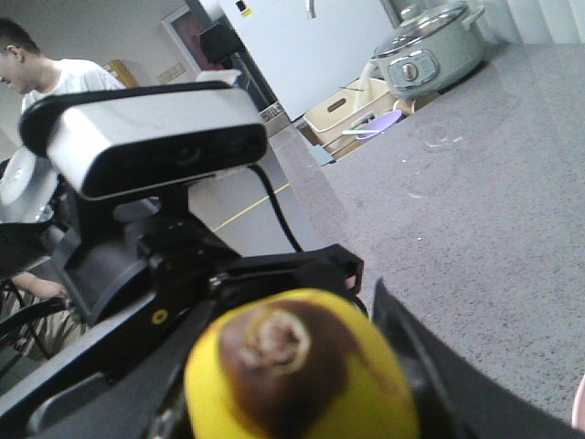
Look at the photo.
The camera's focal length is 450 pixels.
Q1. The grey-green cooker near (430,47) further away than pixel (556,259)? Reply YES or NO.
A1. YES

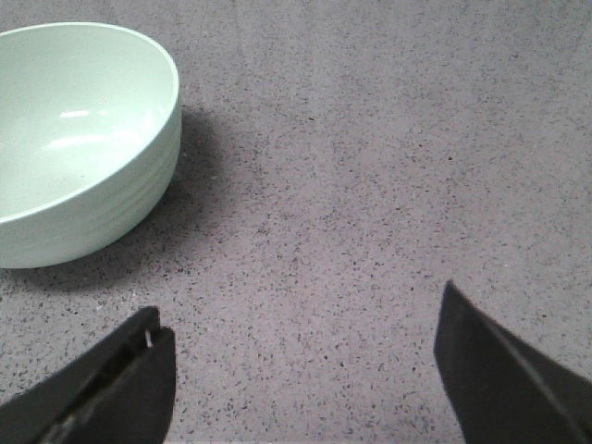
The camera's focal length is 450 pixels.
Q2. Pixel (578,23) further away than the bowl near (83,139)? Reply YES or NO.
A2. YES

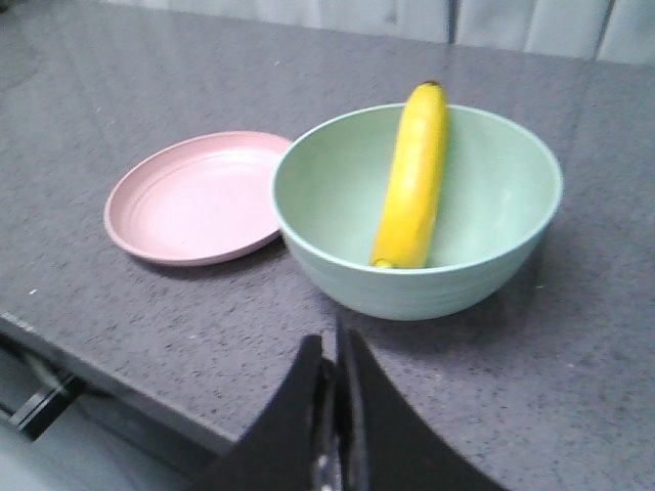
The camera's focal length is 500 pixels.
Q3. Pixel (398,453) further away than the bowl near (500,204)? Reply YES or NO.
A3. NO

